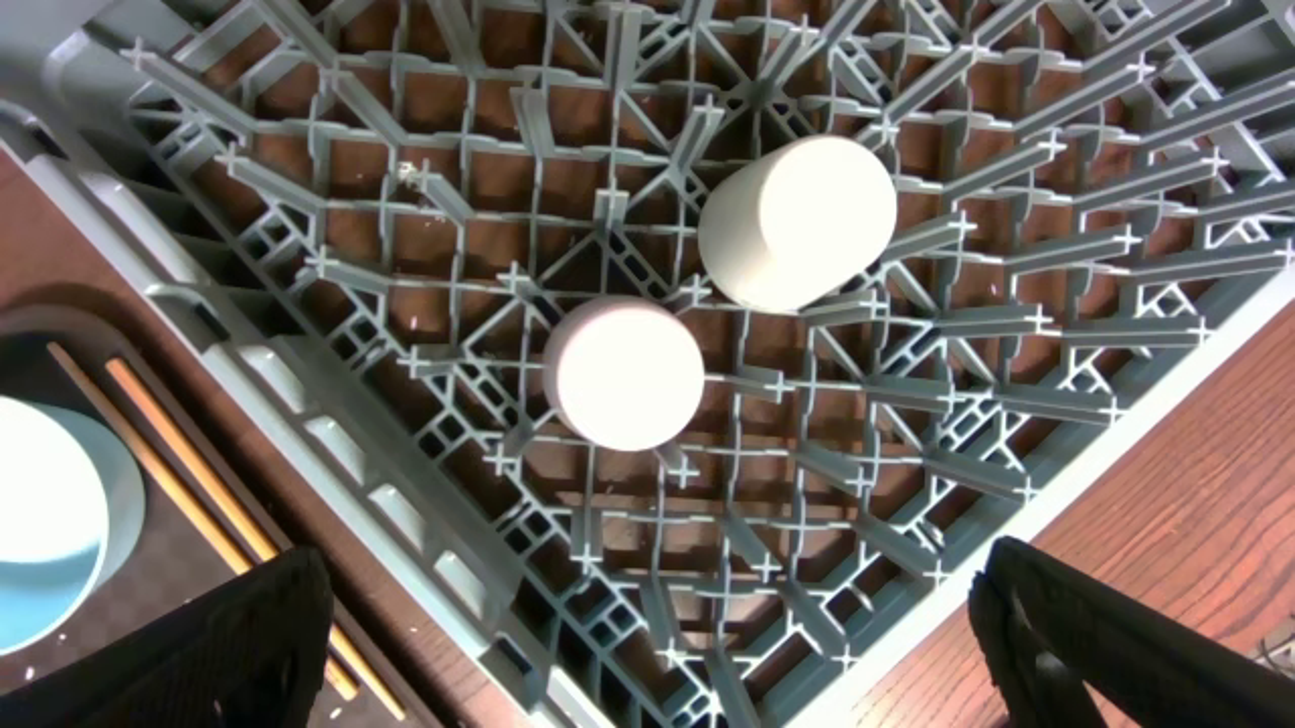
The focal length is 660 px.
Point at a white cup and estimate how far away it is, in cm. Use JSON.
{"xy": [798, 215], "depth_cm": 25.7}
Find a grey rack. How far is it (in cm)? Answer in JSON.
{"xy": [128, 132], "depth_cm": 32.1}
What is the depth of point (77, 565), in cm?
33.6
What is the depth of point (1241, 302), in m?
0.36
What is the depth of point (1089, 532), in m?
0.38
